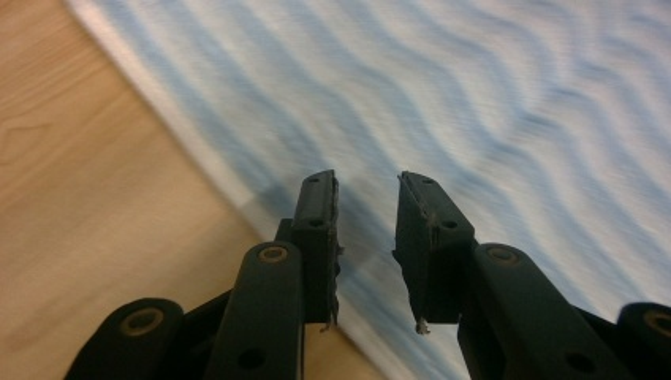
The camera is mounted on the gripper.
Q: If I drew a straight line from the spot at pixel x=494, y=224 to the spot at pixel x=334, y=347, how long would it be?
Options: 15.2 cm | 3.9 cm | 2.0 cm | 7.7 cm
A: 7.7 cm
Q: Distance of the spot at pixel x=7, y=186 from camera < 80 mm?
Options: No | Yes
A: No
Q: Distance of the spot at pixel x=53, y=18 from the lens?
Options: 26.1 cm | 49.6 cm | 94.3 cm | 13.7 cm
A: 13.7 cm
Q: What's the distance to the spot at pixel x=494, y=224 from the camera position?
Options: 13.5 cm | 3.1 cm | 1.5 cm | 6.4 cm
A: 13.5 cm
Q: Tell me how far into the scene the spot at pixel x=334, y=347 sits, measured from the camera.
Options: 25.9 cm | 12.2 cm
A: 12.2 cm
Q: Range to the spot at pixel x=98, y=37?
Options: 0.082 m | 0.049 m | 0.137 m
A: 0.137 m
